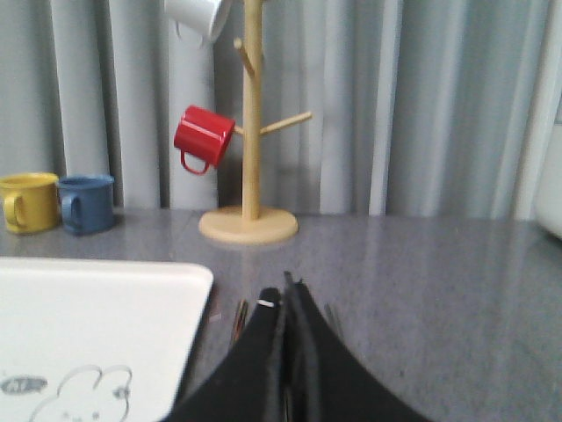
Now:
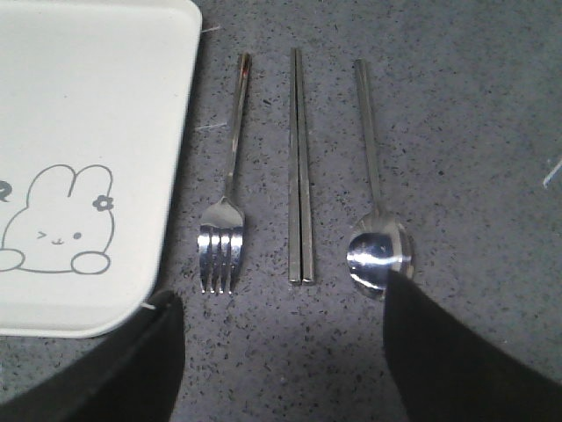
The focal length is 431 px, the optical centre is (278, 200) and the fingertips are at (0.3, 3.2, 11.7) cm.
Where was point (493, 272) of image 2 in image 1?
out of view
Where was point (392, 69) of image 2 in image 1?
[354, 309]
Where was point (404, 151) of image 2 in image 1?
[369, 359]
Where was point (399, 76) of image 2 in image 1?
[360, 314]
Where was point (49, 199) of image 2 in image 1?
[77, 391]
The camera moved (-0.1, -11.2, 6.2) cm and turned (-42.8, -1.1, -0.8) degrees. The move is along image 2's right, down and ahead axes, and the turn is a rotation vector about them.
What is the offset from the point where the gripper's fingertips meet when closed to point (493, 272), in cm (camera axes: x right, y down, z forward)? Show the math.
Match in image 1: out of view, so can't triangulate
Estimated depth ≈ 24.3 cm
Right of the camera = (x - centre x) · depth / focal length = (493 - 278) · 24.3 / 431 = 12.1 cm
Down from the camera = (y - centre y) · depth / focal length = (272 - 200) · 24.3 / 431 = 4.1 cm
Offset = (right, down, depth) - fingertips = (12.1, 4.1, 24.3) - (0.3, 3.2, 11.7) = (11.8, 0.9, 12.6) cm
Is that point where the fingertips would close? no
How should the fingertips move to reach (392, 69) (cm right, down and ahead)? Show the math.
Match in image 1: (354, 309)
Lens distortion: small
With the camera's turn undone = (354, 309) rotated by (42.8, 1.1, 0.8) degrees = (372, -34)
Disparity in y = -34 - 69 = -103 px
Pixels from centre = -34 - 200 = -234 px
Depth = (focal length · move down - pixels from centre · move ahead) / disparity = (431 · (-11.2) - (-234) · 6.2) / (-103) = (-4827.2 - (-1450.8)) / (-103) = -3376.4 / (-103) = 32.8 cm
Right of the camera = (x - centre x) · depth / focal length = (392 - 278) · 32.8 / 431 = 8.7 cm
Down from the camera = (y - centre y) · depth / focal length = (69 - 200) · 32.8 / 431 = -10.0 cm
Offset = (right, down, depth) - fingertips = (8.7, -10.0, 32.8) - (0.3, 3.2, 11.7) = (8.4, -13.2, 21.1) cm
Is that point where the fingertips would close? no
